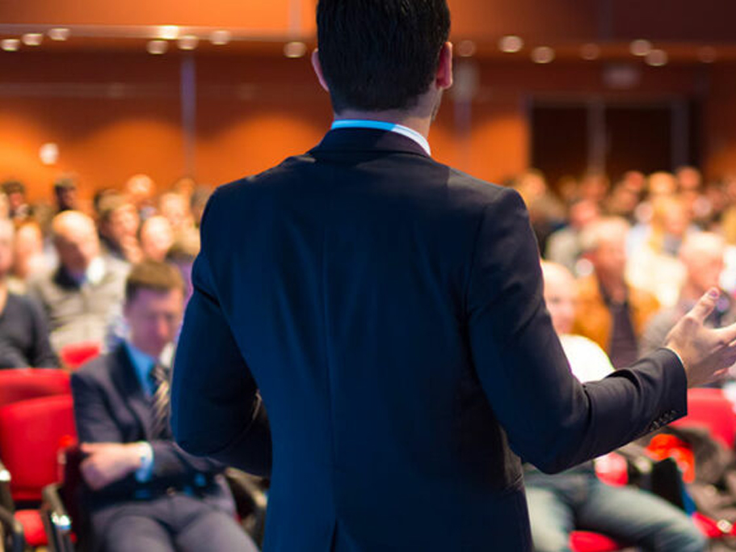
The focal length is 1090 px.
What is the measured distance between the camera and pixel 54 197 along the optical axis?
1003 cm

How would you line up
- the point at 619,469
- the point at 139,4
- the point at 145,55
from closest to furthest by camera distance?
the point at 619,469
the point at 139,4
the point at 145,55

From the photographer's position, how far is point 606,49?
11.3m

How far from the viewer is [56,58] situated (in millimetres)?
11432

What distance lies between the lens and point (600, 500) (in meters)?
3.47

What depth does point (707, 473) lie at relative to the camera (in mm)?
3911

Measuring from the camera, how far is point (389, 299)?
1.29 meters

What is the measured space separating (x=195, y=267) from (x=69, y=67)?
1076 cm

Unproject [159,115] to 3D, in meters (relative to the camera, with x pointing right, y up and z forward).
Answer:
(-2.32, 1.78, 12.09)

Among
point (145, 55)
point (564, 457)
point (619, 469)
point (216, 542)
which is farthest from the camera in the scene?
point (145, 55)

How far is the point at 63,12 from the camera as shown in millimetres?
8781

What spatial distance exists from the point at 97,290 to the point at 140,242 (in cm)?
60

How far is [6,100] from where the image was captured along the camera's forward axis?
11.6 m

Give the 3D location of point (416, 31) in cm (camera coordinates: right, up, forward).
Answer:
(6, 29, 131)

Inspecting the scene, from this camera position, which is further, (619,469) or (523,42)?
(523,42)

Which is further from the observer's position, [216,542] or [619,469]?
[619,469]

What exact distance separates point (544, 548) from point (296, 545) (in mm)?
1974

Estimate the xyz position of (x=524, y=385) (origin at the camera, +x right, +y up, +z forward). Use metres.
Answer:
(0.18, -0.13, 1.25)

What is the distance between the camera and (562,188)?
45.8 feet

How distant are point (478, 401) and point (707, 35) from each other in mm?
10108

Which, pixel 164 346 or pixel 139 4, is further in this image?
pixel 139 4

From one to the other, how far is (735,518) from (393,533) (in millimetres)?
2858

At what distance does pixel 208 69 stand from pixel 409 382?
36.9 feet
